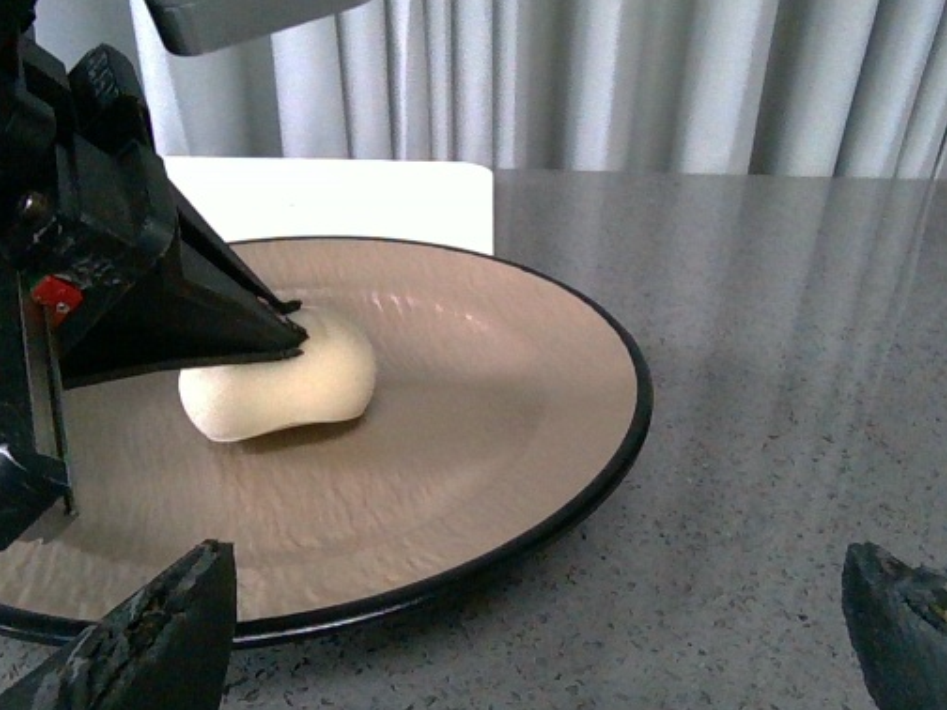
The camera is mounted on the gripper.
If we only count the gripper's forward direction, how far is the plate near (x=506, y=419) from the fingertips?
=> That'd be 132 millimeters.
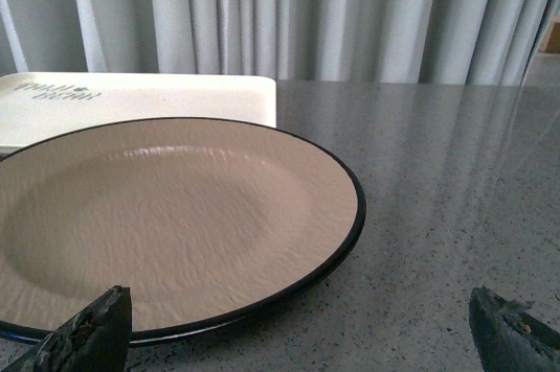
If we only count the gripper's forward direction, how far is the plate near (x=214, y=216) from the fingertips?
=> That'd be 146 millimeters.
